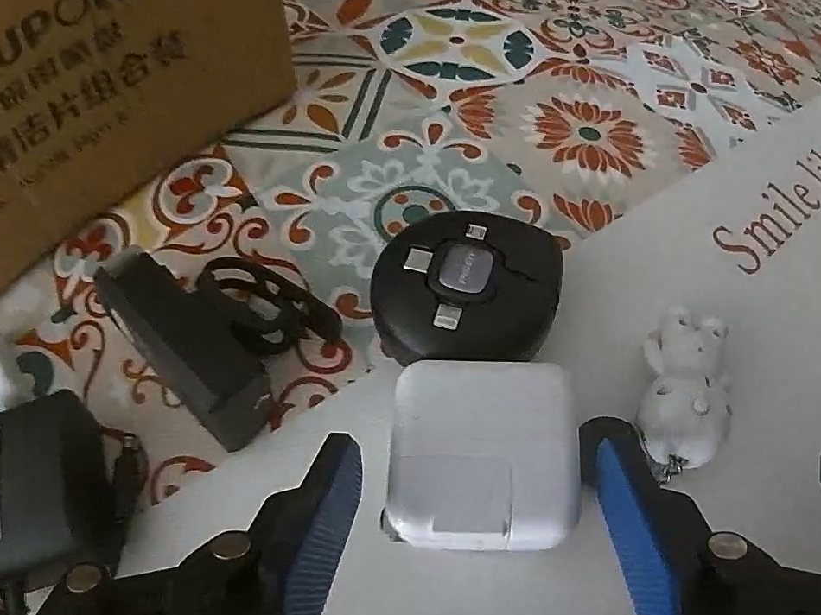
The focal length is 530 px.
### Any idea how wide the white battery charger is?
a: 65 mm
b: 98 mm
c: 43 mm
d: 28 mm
c

